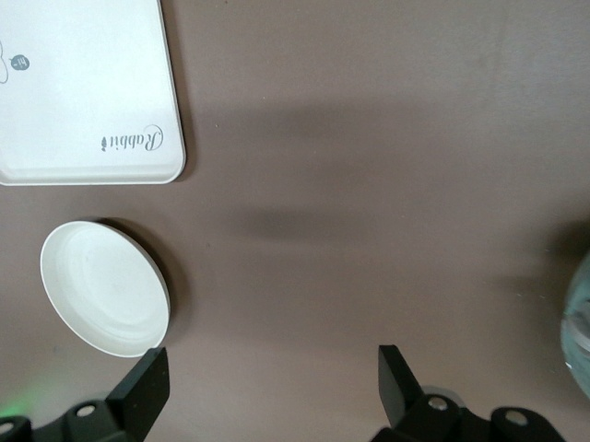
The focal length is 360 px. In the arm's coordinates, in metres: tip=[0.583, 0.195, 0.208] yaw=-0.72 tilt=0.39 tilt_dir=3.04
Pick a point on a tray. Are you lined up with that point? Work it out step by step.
Tray: at (88, 110)
Where the gripper would land: (350, 216)
Gap right in the picture: about -0.295 m
Gap up in the picture: about 0.100 m
Picture right, in the arm's axes = (cos(yaw), sin(yaw)) = (cos(-0.72), sin(-0.72)) = (0.752, -0.659)
Picture up, in the arm's axes = (-sin(yaw), cos(yaw)) = (0.659, 0.752)
Move = gap right * picture right + gap up * picture up = -0.295 * (0.752, -0.659) + 0.100 * (0.659, 0.752) = (-0.156, 0.270) m
New position = tip + move = (0.583, 0.195) + (-0.156, 0.270) = (0.427, 0.465) m
Distance to move = sqrt((-0.156)^2 + 0.270^2) = 0.312 m
Lined up (within 0.02 m)? 0.312 >= 0.02, so no
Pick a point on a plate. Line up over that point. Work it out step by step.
Plate: at (105, 285)
Where the gripper would land: (350, 216)
Gap right in the picture: about -0.327 m
Gap up in the picture: about -0.129 m
Picture right, in the arm's axes = (cos(yaw), sin(yaw)) = (cos(-0.72), sin(-0.72)) = (0.752, -0.659)
Picture up, in the arm's axes = (-sin(yaw), cos(yaw)) = (0.659, 0.752)
Move = gap right * picture right + gap up * picture up = -0.327 * (0.752, -0.659) + (-0.129) * (0.659, 0.752) = (-0.331, 0.118) m
New position = tip + move = (0.583, 0.195) + (-0.331, 0.118) = (0.252, 0.313) m
Distance to move = sqrt((-0.331)^2 + 0.118^2) = 0.351 m
Lined up before moving (within 0.02 m)? 0.351 >= 0.02, so no
